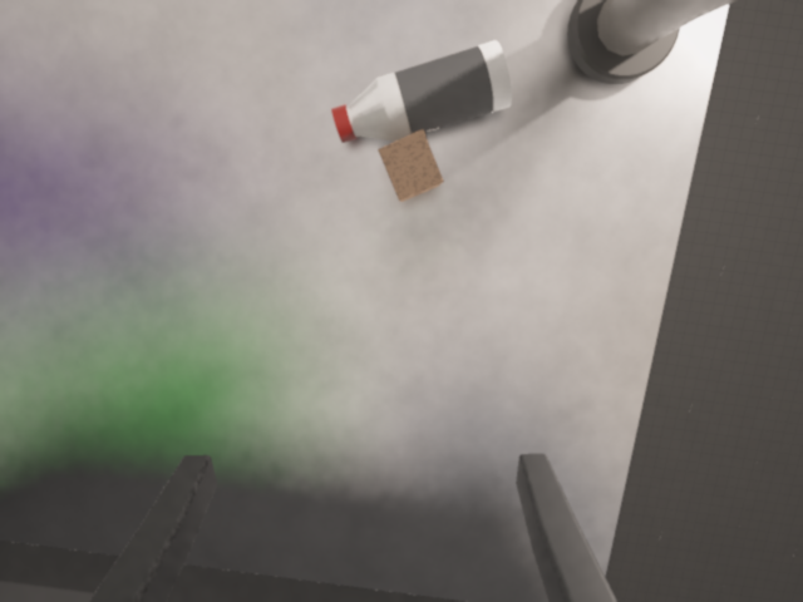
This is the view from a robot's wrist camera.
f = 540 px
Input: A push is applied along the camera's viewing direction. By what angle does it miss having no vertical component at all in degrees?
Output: Around 80°
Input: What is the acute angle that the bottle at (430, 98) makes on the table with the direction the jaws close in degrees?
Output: Around 16°
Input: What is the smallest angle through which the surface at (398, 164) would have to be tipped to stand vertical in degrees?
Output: Around 90°
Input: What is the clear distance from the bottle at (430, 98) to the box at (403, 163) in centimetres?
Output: Around 0.5 cm
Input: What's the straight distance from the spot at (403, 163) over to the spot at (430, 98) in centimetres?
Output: Around 7.1 cm
